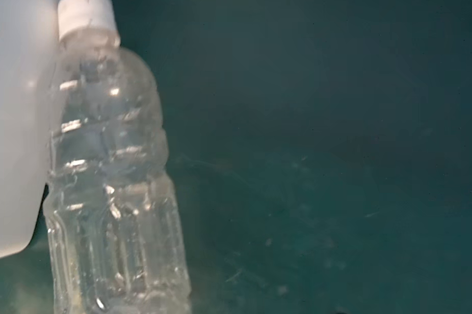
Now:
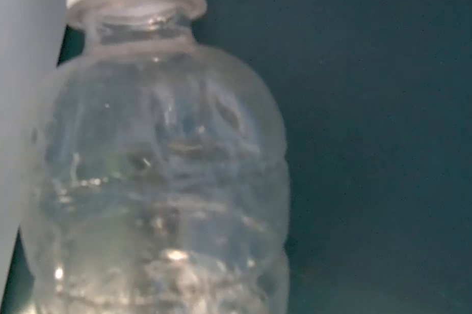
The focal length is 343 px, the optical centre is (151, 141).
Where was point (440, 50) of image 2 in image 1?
[273, 25]
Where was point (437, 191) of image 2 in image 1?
[283, 100]
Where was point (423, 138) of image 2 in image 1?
[271, 72]
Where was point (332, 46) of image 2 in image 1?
[217, 30]
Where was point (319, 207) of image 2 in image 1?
[219, 119]
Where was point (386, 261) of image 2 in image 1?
[260, 146]
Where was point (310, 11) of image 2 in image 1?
[204, 15]
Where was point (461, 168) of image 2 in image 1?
[293, 85]
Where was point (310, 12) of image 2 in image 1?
[204, 15]
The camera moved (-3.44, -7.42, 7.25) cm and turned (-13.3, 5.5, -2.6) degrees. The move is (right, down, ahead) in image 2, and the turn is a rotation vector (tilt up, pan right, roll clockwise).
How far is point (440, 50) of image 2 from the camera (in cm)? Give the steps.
Match in image 1: (273, 25)
Lens distortion: small, but non-square pixels can throw off triangulation
Depth ≈ 10.3 cm
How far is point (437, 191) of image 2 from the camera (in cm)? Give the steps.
Match in image 1: (283, 100)
Lens distortion: small
Without the rotation = (283, 100) rotated by (13.3, -5.5, 2.6) degrees = (256, 24)
Disparity in x = 256 − 437 = -181 px
Pixels from centre = 256 − 151 = 105 px
Depth = (focal length × move right − pixels from centre × move ahead) / disparity = (343 × (-3.44) − 105 × 7.25) / (-181) = (-1179.92 − 761.25) / (-181) = -1941.17 / (-181) = 10.7 cm
